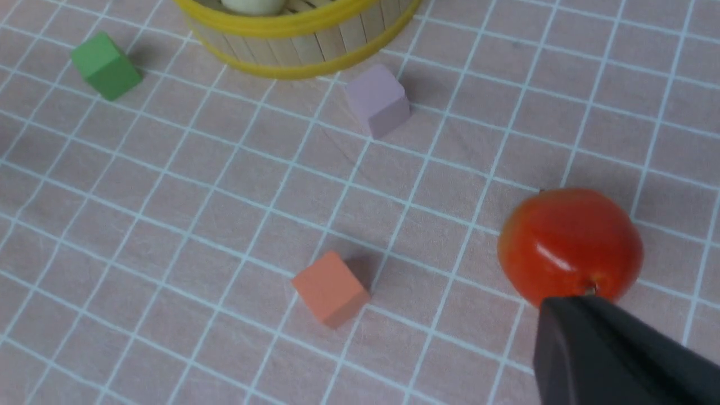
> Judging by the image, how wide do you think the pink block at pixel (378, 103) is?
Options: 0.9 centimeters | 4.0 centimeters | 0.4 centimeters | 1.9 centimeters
4.0 centimeters
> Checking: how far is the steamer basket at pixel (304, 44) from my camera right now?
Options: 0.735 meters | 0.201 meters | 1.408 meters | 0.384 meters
0.384 meters
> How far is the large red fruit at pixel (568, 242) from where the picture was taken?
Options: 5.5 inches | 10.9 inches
10.9 inches
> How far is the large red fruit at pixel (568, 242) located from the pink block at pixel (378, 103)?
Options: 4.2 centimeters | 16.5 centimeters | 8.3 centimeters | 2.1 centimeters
16.5 centimeters
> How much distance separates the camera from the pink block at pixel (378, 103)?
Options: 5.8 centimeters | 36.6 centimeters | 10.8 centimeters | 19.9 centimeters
36.6 centimeters
